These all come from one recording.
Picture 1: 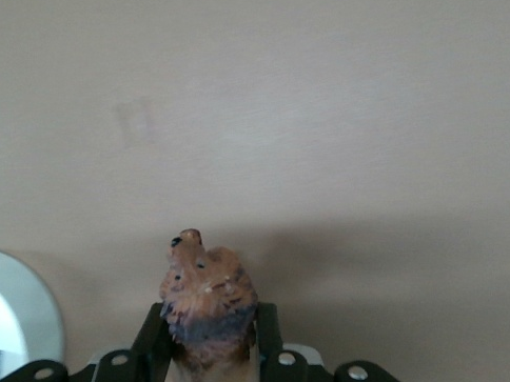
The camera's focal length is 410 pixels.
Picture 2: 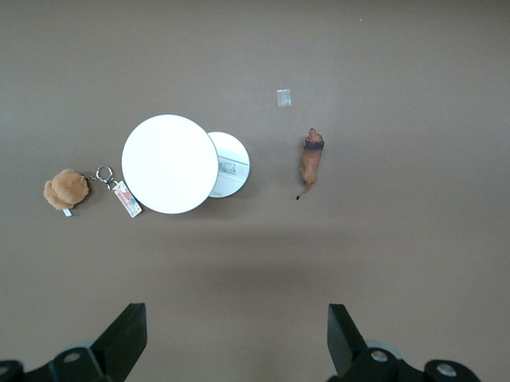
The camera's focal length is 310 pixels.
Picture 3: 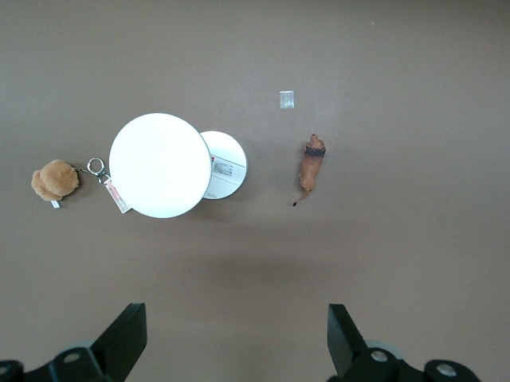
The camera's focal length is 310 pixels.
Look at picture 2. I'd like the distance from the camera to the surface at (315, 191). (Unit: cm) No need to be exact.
59
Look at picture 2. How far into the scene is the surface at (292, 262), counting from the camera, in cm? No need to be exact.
60
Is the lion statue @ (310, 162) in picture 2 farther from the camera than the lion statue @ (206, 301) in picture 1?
yes
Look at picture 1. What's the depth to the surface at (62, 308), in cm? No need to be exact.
25
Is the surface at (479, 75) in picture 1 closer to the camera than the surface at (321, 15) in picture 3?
yes
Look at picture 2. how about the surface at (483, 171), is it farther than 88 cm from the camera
no
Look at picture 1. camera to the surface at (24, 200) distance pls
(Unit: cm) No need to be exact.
25
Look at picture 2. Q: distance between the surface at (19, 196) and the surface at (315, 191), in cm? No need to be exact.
58
